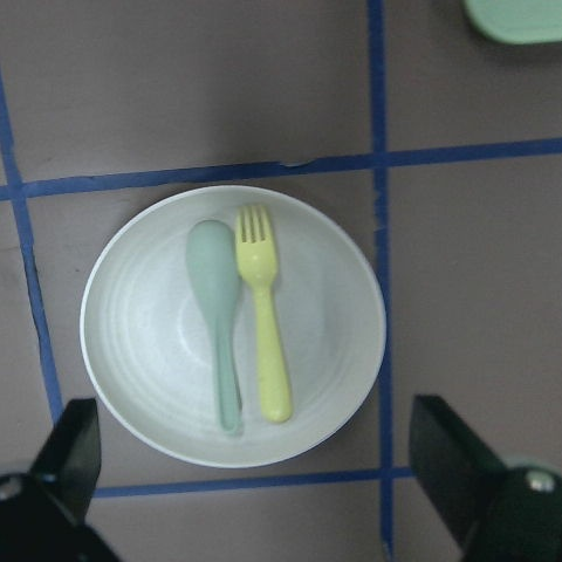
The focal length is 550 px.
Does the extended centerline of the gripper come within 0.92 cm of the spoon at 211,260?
No
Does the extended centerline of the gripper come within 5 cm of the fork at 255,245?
Yes
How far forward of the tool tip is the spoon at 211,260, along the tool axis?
21 cm ahead.
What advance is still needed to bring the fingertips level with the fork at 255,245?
About 20 cm, forward only.
